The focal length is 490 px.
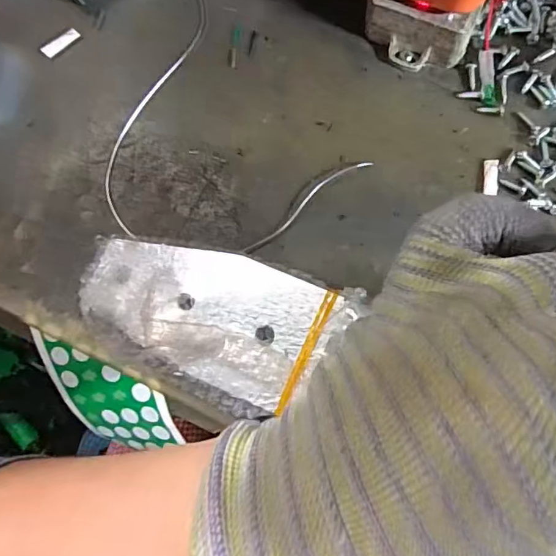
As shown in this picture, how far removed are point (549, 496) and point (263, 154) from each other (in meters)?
0.209

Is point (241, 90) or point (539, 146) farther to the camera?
point (241, 90)

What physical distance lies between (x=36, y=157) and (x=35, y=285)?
0.233ft

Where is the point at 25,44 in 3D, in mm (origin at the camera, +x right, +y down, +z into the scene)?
(-138, -129, 278)

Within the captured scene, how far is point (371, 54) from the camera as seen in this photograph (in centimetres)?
25.7

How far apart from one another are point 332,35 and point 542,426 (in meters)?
0.236

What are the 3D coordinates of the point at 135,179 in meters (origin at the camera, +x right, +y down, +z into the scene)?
(-0.075, -0.053, 0.264)

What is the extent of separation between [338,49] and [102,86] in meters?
0.130

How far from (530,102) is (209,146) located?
0.556ft

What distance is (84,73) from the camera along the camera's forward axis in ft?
0.898

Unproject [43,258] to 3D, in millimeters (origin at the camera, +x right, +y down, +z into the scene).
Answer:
(-120, -10, 261)

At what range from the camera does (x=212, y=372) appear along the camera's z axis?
21.7 centimetres

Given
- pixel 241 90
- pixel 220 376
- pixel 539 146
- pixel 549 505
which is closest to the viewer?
pixel 549 505

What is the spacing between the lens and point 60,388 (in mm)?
268

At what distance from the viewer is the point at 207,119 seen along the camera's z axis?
263mm

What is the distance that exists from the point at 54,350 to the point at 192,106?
0.147 meters

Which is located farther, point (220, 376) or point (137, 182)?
point (137, 182)

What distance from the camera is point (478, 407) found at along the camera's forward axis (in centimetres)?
9.2

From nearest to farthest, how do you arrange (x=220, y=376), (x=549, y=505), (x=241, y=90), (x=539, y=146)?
1. (x=549, y=505)
2. (x=220, y=376)
3. (x=539, y=146)
4. (x=241, y=90)

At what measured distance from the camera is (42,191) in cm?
27.0

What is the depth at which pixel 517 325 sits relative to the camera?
0.109 meters

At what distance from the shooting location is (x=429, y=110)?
251mm

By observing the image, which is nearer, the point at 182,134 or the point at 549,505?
the point at 549,505
